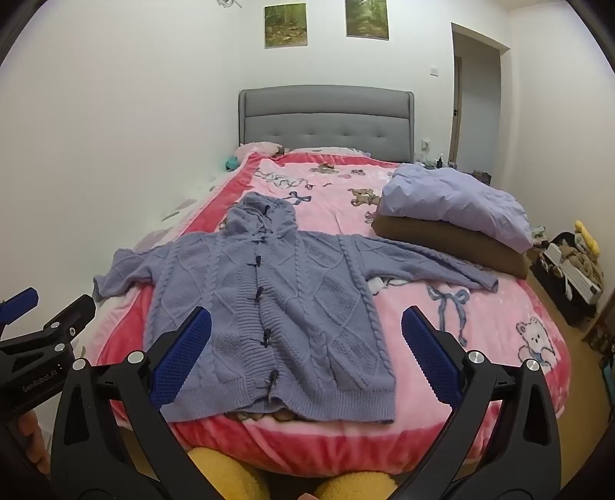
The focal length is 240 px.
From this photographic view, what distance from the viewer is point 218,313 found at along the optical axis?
45.8 centimetres

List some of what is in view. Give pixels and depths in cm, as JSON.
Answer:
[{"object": "brown cushion", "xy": [450, 239], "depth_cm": 59.6}, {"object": "grey headboard", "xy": [327, 123], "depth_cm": 181.6}, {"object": "folded lilac quilt", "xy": [454, 200], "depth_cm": 56.1}]

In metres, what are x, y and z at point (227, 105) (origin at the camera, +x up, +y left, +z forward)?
(1.120, 0.638, 1.607)

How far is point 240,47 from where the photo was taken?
5.126ft

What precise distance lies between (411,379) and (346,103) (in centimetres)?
201.9

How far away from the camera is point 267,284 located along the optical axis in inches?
20.15

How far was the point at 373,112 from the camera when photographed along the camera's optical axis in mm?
1749

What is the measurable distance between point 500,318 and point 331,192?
2.858 ft

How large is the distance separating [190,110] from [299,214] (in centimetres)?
97.1

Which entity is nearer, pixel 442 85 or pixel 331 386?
pixel 331 386

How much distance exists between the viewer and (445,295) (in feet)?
1.632

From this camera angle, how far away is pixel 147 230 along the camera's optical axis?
3.036 ft

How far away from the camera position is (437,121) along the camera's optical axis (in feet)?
5.908

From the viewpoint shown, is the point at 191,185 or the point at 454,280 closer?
the point at 454,280

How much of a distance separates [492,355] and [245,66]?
2522 millimetres

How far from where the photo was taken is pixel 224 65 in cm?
138.0

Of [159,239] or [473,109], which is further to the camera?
[473,109]

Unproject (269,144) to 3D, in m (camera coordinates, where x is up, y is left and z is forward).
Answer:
(0.804, 0.303, 1.781)
